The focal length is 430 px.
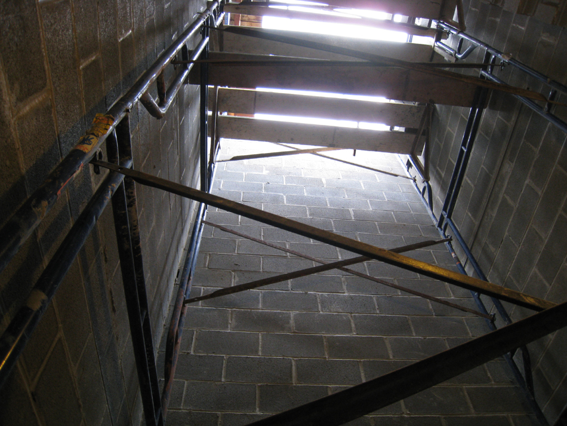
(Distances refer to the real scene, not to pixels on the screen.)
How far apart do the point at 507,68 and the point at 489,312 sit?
1.86 meters

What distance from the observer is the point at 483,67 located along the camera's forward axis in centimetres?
305

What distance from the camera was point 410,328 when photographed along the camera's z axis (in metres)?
3.05

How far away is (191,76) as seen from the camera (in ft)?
10.7

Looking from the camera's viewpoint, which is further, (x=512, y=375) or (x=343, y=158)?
(x=343, y=158)

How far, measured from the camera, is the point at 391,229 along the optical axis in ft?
13.7

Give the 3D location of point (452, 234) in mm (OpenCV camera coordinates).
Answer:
(1572, 200, 4023)

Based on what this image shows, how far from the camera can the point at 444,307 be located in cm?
327

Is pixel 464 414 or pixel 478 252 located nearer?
pixel 464 414

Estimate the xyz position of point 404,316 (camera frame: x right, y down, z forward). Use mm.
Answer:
(888, 755, 3154)

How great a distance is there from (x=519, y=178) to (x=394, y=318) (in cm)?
134

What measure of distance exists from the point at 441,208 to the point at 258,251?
194cm

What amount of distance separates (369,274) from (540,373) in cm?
133

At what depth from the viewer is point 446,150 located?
434 centimetres

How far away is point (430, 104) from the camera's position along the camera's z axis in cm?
390

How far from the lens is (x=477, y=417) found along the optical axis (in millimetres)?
2475

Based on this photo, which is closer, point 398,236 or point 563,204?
point 563,204

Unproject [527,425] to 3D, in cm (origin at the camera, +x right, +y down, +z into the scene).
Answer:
(140, 122, 248)

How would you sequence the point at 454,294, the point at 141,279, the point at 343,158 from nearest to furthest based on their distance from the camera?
1. the point at 141,279
2. the point at 454,294
3. the point at 343,158

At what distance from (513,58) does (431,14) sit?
140 cm

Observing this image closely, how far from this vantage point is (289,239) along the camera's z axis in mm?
3844

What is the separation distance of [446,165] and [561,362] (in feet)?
7.58

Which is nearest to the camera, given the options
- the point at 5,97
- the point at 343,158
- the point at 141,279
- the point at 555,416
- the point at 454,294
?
the point at 5,97
